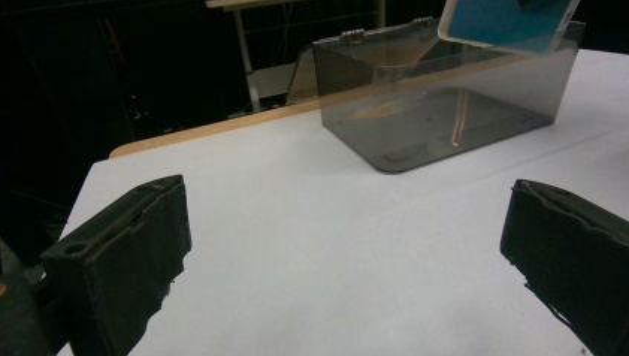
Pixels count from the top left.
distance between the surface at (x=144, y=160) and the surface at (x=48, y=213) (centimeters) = 114.9
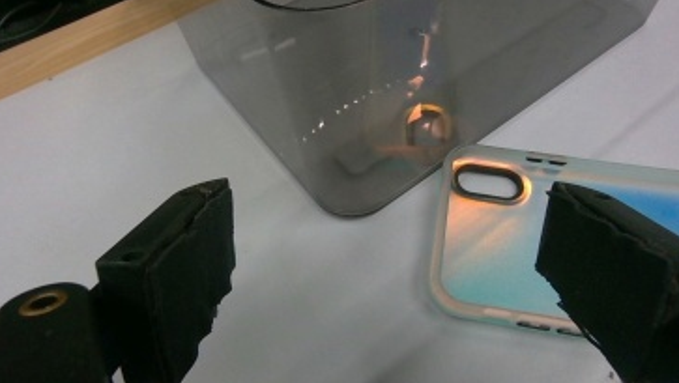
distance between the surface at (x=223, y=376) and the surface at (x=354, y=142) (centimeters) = 9.5
